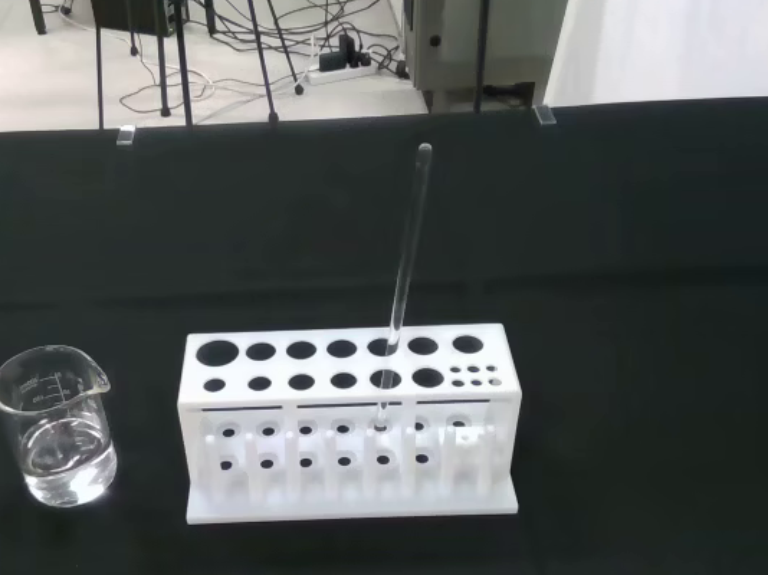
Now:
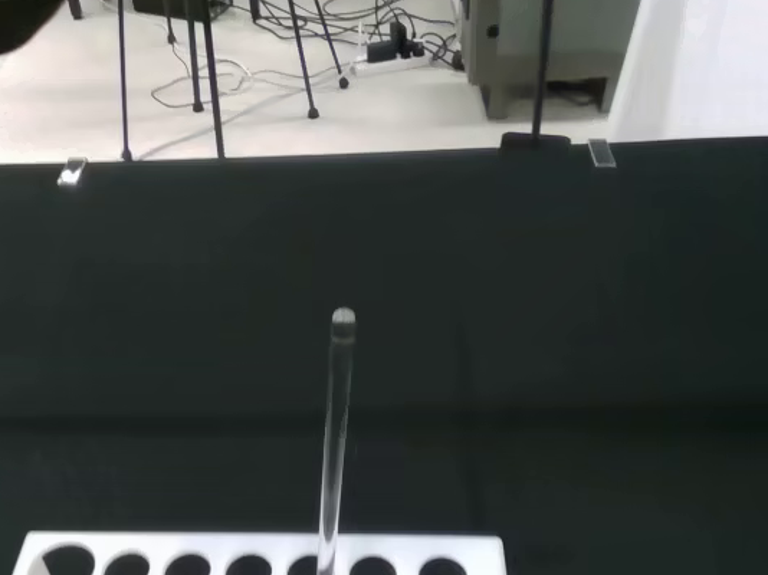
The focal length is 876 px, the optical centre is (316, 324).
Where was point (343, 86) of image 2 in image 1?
[298, 93]
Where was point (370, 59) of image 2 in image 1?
[322, 68]
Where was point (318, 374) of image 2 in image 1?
[350, 265]
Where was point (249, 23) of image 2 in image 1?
[206, 37]
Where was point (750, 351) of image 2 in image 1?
[659, 239]
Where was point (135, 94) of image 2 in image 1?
[106, 100]
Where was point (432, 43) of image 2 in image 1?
[377, 54]
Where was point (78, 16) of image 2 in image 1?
[42, 31]
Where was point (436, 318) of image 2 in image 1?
[432, 226]
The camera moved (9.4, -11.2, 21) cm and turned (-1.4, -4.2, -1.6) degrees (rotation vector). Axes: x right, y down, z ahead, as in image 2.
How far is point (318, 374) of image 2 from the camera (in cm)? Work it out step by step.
Same point in image 1: (350, 265)
Lens distortion: small
Corrected for the turn = (350, 265) rotated by (1.4, 4.2, 1.6) degrees = (417, 245)
Disparity in y = 245 - 374 = -129 px
Pixels from centre = 245 - 324 = -79 px
Depth = (focal length · move down - pixels from centre · move ahead) / disparity = (876 · (-11.2) - (-79) · 21) / (-129) = (-9811.2 - (-1659)) / (-129) = -8152.2 / (-129) = 63.2 cm
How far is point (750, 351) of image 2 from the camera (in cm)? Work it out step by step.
Same point in image 1: (659, 239)
Lens distortion: small
Corrected for the turn = (659, 239) rotated by (1.4, 4.2, 1.6) degrees = (739, 225)
Disparity in y = 225 - 351 = -126 px
Pixels from centre = 225 - 324 = -99 px
Depth = (focal length · move down - pixels from centre · move ahead) / disparity = (876 · (-11.2) - (-99) · 21) / (-126) = (-9811.2 - (-2079)) / (-126) = -7732.2 / (-126) = 61.4 cm
